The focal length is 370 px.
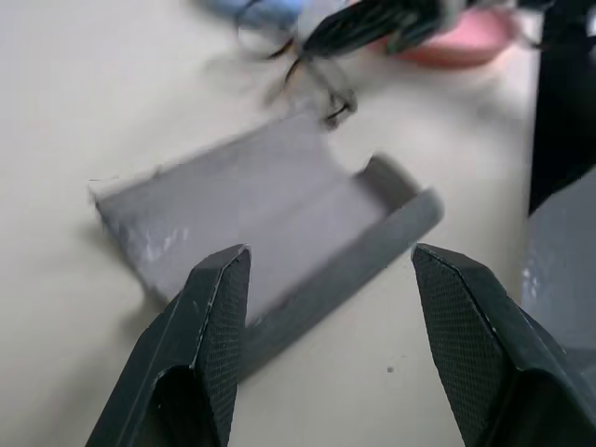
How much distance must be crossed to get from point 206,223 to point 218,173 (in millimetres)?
45

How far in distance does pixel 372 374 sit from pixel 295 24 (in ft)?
1.12

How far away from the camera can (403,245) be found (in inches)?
7.71

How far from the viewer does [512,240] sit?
0.766 feet

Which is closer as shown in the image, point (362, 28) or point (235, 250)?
point (235, 250)

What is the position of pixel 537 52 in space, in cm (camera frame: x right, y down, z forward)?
(27.9, -20.2, 42.4)

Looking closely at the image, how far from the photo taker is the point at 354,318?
188mm

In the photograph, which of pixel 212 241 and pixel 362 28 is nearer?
pixel 212 241

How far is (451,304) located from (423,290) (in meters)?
0.02

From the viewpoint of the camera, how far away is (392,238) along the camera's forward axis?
19.3 centimetres

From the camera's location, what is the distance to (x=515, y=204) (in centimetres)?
25.6

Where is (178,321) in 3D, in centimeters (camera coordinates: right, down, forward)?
(-2.2, 1.8, 6.7)

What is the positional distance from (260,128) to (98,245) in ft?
0.46

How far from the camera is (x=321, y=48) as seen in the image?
27.7 cm

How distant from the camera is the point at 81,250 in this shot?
199mm

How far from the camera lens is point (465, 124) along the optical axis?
1.034 feet

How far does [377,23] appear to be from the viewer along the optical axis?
26.3 cm

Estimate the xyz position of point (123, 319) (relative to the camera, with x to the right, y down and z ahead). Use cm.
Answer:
(-8.4, 4.6, 17.6)

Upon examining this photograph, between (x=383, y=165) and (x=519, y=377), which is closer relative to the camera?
(x=519, y=377)

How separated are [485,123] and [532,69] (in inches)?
5.68

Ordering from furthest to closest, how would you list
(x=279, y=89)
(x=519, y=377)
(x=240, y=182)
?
(x=279, y=89)
(x=240, y=182)
(x=519, y=377)

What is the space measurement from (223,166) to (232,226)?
2.12 inches

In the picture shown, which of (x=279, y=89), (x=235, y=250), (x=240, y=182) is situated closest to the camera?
(x=235, y=250)
